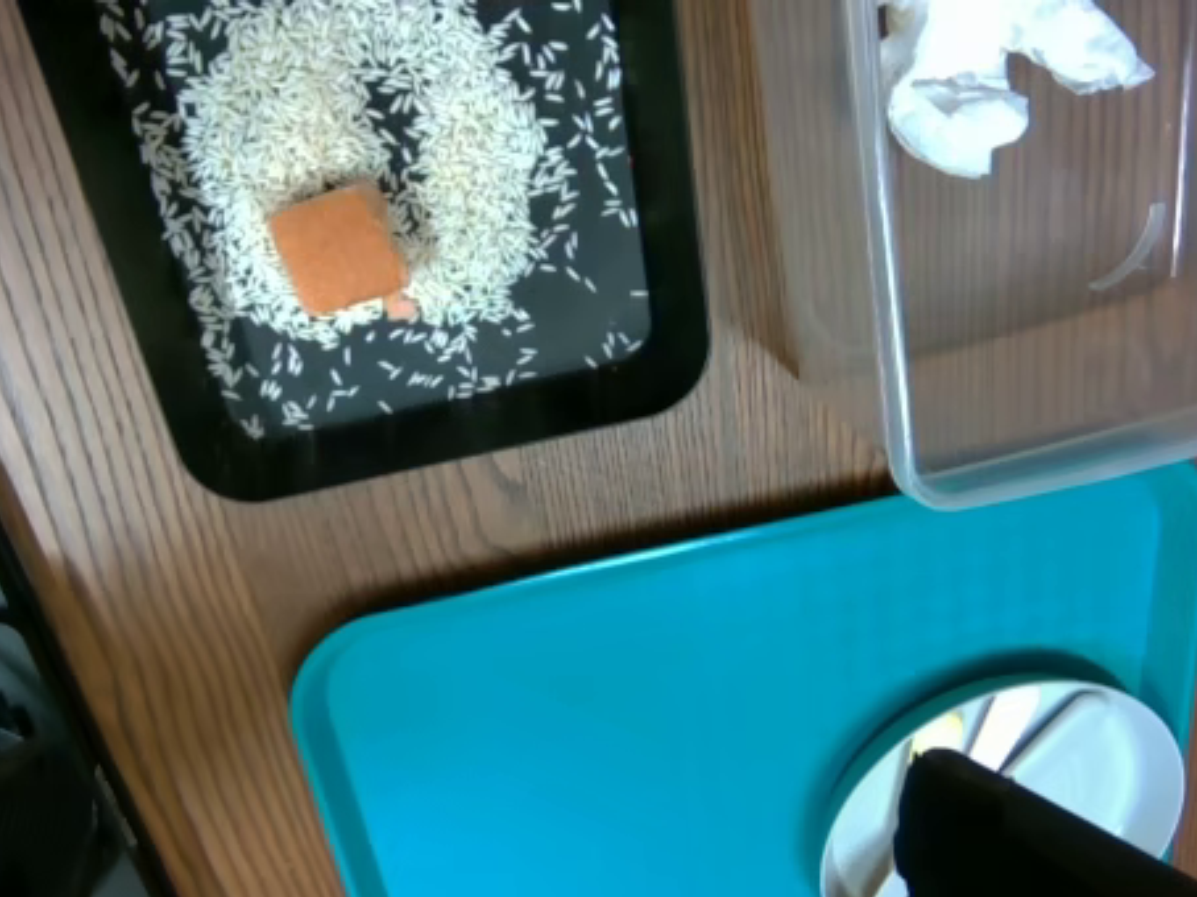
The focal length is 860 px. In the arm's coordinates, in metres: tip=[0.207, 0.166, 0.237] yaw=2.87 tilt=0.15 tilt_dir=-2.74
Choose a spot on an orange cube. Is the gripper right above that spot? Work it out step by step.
Orange cube: at (330, 236)
Going straight down, the gripper lands at: (417, 338)
Offset right in the image: about -0.029 m
Offset up in the image: about 0.040 m
Image right, in the arm's axes = (cos(yaw), sin(yaw)) = (cos(2.87), sin(2.87)) = (-0.963, 0.268)
Image up, in the arm's axes = (-sin(yaw), cos(yaw)) = (-0.268, -0.963)
Move = offset right * image right + offset up * image up = -0.029 * (-0.963, 0.268) + 0.040 * (-0.268, -0.963) = (0.017, -0.046) m
Target = tip + move = (0.207, 0.166) + (0.017, -0.046) = (0.224, 0.120) m
Distance to move = sqrt(0.017^2 + (-0.046)^2) = 0.049 m
Lined up (within 0.02 m)? 0.049 >= 0.02, so no
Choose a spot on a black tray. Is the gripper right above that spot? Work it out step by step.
Black tray: at (257, 470)
Going straight down, the gripper lands at: (417, 338)
Offset right in the image: about -0.061 m
Offset up in the image: about -0.048 m
Image right, in the arm's axes = (cos(yaw), sin(yaw)) = (cos(2.87), sin(2.87)) = (-0.963, 0.268)
Image up, in the arm's axes = (-sin(yaw), cos(yaw)) = (-0.268, -0.963)
Move = offset right * image right + offset up * image up = -0.061 * (-0.963, 0.268) + (-0.048) * (-0.268, -0.963) = (0.072, 0.030) m
Target = tip + move = (0.207, 0.166) + (0.072, 0.030) = (0.279, 0.196) m
Distance to move = sqrt(0.072^2 + 0.030^2) = 0.078 m
Lined up (within 0.02 m)? 0.078 >= 0.02, so no
